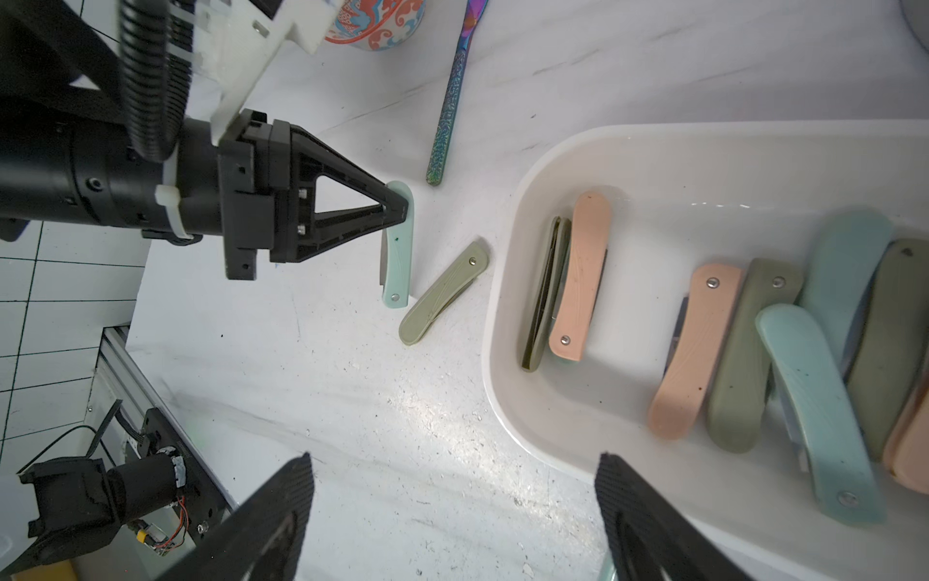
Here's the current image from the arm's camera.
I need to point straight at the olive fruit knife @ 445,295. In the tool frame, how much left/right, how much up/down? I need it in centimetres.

0.8 cm to the left / 3.2 cm down

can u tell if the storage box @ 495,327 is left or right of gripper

right

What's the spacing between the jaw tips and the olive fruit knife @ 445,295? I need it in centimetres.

17.3 cm

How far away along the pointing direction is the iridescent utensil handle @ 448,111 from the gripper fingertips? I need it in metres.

0.246 m

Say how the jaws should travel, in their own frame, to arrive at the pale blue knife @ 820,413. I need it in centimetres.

17.8 cm to the right / 3.2 cm down / 5.5 cm forward

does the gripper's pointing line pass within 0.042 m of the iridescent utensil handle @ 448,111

no

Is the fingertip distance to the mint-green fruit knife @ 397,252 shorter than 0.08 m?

no

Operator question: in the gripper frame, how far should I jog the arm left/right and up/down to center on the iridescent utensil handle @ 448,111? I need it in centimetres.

0.7 cm to the left / 9.1 cm up

